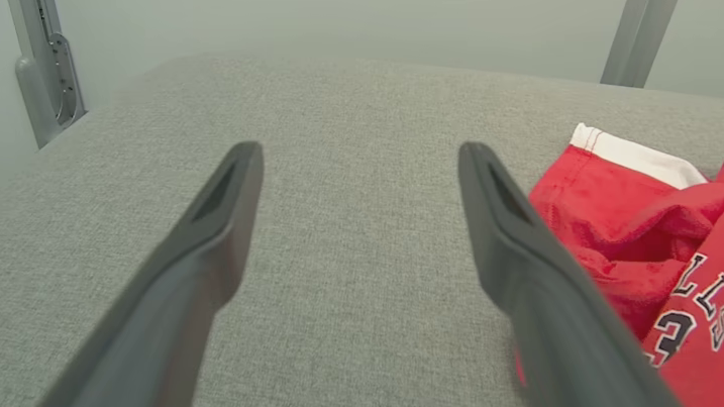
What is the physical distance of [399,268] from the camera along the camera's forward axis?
280 millimetres

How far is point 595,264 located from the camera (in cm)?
22.4

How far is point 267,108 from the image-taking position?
0.41m

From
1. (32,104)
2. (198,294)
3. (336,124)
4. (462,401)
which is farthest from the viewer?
(32,104)

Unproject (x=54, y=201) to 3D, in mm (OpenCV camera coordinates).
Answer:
(-201, -1, 313)

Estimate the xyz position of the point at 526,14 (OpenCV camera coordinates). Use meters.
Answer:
(0.257, -0.294, 0.747)

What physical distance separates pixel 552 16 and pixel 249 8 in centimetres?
48.7

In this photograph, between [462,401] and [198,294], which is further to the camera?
[462,401]

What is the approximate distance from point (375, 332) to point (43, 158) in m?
0.29

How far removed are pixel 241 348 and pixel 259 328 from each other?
0.040 feet

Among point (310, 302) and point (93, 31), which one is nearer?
point (310, 302)

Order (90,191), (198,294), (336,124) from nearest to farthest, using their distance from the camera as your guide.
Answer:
1. (198,294)
2. (90,191)
3. (336,124)

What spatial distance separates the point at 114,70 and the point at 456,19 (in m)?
0.63

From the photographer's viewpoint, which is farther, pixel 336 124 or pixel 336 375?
pixel 336 124

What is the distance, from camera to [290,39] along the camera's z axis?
80.6 cm

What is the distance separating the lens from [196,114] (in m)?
0.40

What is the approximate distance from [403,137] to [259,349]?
0.20m

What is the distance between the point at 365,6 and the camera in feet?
2.50

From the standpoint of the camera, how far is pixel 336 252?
28.4cm

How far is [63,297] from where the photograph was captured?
0.26m

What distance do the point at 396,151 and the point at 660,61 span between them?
639 mm

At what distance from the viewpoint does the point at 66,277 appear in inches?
10.41

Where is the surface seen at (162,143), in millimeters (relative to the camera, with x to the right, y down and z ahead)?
(-152, -45, 364)
